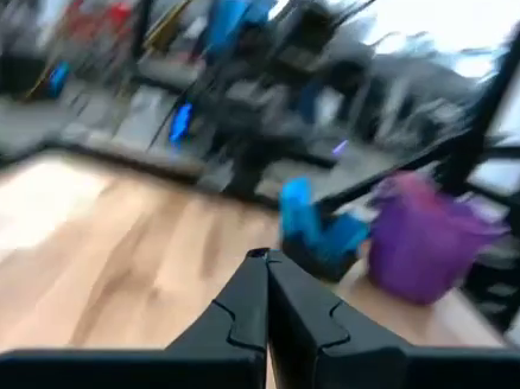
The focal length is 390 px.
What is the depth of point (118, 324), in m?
0.34
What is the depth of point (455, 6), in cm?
417.7
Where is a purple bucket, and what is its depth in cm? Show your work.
Location: (430, 234)
Edges: (377, 218), (467, 272)
Apparent size = √((467 - 377)² + (272 - 218)²) = 105 px
True size ≈ 13.7 cm
Depth = focal length · true size / apparent size = 390 · 13.7 / 105 = 50.9 cm
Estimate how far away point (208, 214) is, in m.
0.63
